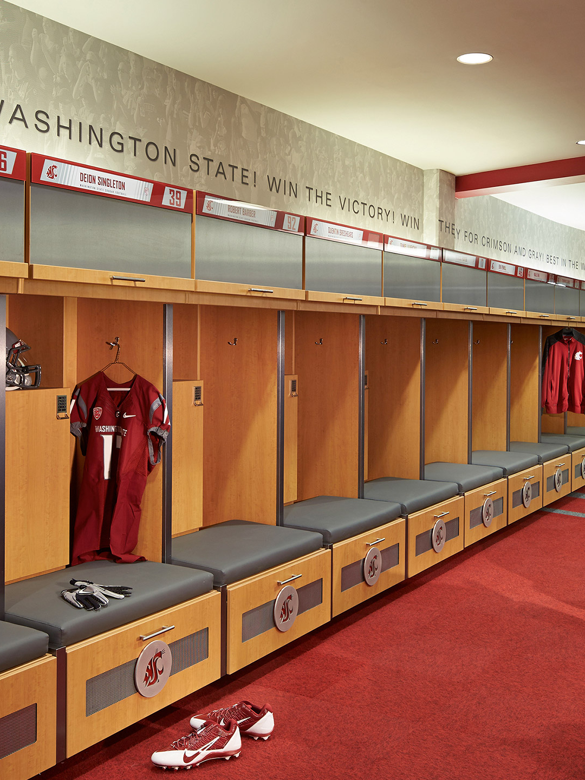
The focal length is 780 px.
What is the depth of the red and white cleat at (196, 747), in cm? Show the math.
Opposite edges: (151, 757), (240, 735)
True size ~ 29.6 cm
Apparent size = sqrt((240 - 151)**2 + (757 - 735)**2) = 92 px
Distance = focal length * true size / apparent size = 780 * 29.6 / 92 = 251.0 cm
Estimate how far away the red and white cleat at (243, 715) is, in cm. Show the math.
Opposite edges: (192, 717), (273, 729)
True size ~ 28.3 cm
Apparent size = sqrt((273 - 192)**2 + (729 - 717)**2) = 82 px
Distance = focal length * true size / apparent size = 780 * 28.3 / 82 = 269.2 cm
